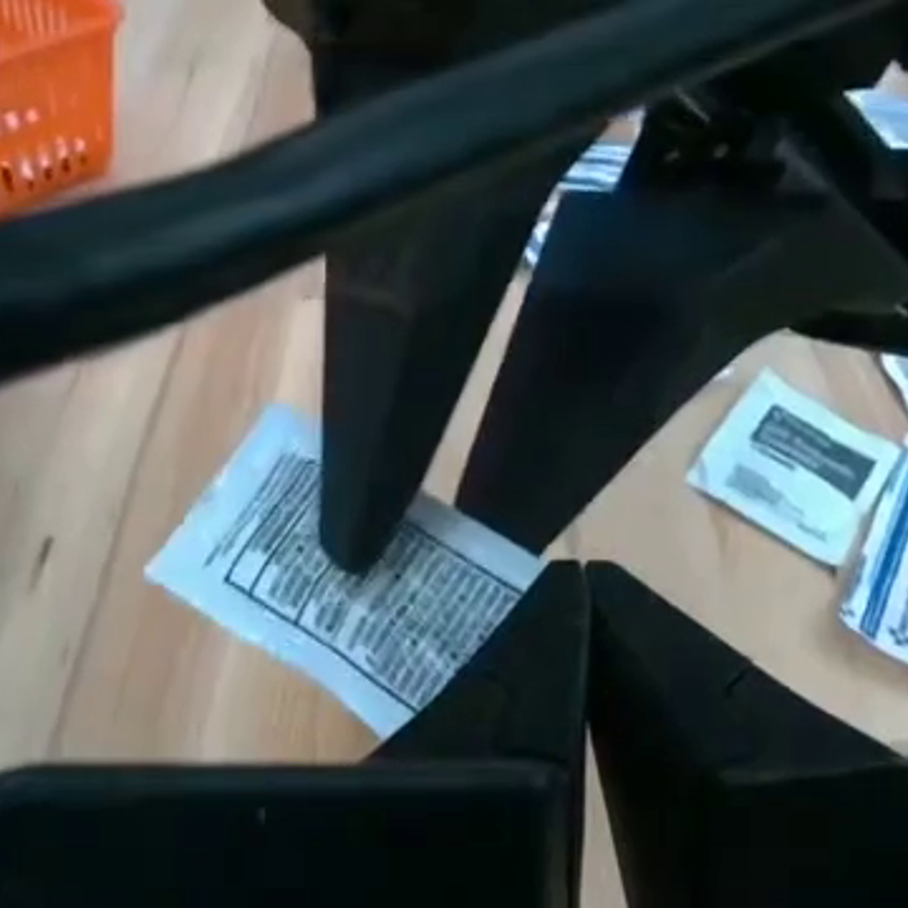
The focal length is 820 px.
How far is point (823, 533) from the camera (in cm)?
24.3
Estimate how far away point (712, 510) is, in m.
0.245
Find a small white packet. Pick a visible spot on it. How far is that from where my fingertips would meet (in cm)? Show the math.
Where the fingertips would meet: pixel (588, 604), depth: about 11.0 cm
Small white packet: pixel (795, 467), depth: about 25.7 cm
Ahead = object depth - fingertip depth = 25.7 - 11.0 = 14.7 cm
Right of the fingertips: about 7.9 cm
Down from the fingertips: about -1.7 cm
Total distance = sqrt(ahead^2 + right^2 + down^2) = sqrt(14.7^2 + 7.9^2 + (-1.7)^2) = 16.8 cm
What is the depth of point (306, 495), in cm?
11.7
